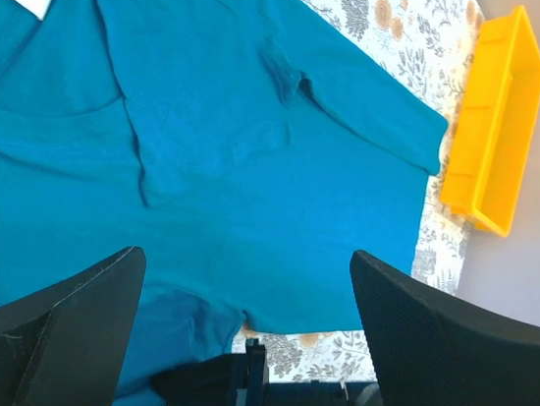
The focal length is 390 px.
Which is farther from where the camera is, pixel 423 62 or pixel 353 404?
pixel 423 62

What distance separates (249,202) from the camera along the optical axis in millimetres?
374

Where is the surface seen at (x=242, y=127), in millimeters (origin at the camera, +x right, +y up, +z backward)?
(-26, 69, -354)

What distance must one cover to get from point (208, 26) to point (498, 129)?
776 mm

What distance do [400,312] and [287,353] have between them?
0.383 m

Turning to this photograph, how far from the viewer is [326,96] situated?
16.78 inches

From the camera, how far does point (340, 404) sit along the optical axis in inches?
9.90

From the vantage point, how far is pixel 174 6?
0.290 m

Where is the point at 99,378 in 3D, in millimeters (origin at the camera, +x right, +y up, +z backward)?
(-48, -49, -104)

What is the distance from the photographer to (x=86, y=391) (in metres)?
0.096

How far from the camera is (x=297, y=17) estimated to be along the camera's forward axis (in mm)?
383

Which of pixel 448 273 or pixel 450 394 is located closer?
pixel 450 394

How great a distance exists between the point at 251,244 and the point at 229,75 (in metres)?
0.161

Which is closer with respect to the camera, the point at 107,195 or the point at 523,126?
the point at 107,195

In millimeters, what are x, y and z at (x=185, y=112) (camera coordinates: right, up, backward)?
(-69, 73, -309)

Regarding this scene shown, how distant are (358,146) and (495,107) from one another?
0.328m

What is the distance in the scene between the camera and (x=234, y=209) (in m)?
0.362

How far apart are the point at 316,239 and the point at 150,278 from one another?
216 millimetres

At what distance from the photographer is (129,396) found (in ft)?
0.954

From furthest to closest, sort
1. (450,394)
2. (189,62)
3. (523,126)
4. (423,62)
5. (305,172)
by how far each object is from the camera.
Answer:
(523,126) > (423,62) > (305,172) > (189,62) > (450,394)

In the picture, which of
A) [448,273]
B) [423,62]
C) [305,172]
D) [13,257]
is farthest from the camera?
[448,273]

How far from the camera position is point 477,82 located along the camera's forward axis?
699mm

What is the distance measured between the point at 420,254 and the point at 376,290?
60.8cm
